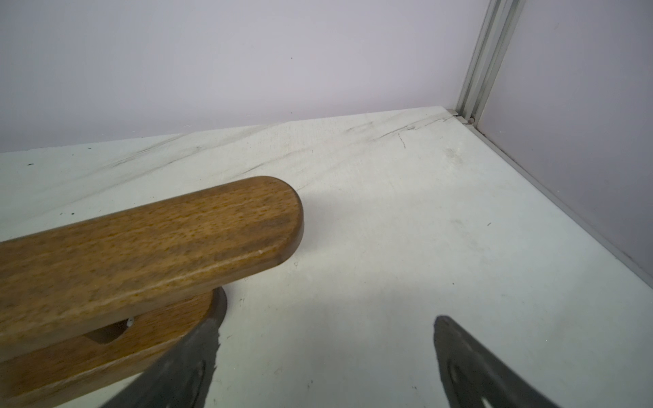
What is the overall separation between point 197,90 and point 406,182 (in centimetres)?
33.1

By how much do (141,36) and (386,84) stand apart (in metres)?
0.355

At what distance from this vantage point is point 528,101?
310 mm

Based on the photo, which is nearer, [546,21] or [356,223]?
[356,223]

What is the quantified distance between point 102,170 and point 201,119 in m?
0.148

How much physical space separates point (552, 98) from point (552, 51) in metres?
0.051

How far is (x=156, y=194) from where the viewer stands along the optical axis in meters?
0.266

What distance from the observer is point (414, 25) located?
13.02 inches

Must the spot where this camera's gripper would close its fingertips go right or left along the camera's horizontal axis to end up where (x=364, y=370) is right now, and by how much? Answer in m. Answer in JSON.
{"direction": "right", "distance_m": 0.025}

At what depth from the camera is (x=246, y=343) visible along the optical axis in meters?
0.154

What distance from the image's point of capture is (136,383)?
0.063 meters

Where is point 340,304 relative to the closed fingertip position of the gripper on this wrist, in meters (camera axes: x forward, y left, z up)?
(0.074, -0.013, -0.022)

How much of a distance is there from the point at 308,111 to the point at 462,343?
373 mm

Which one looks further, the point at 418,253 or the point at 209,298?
the point at 418,253

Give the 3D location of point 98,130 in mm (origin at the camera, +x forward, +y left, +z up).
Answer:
(371, 364, 105)

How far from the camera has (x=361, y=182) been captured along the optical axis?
0.871 feet

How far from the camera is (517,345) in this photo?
5.78 inches

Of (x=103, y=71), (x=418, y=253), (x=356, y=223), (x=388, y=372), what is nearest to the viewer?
(x=388, y=372)

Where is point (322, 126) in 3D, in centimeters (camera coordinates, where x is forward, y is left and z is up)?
(36.2, 0.0, 10.8)

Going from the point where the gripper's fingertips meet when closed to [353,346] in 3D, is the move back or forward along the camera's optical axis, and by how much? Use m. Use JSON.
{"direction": "forward", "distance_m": 0.055}

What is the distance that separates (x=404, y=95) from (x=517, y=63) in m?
0.152

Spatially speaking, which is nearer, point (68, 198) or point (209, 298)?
point (209, 298)

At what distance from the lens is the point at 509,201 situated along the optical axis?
235 mm

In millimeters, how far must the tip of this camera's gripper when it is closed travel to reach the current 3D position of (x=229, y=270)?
51

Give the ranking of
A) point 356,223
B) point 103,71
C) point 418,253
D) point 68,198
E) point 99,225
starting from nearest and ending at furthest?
point 99,225, point 418,253, point 356,223, point 68,198, point 103,71

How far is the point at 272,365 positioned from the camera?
0.475ft

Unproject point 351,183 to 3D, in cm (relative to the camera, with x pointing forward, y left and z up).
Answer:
(26.5, -3.4, 1.8)
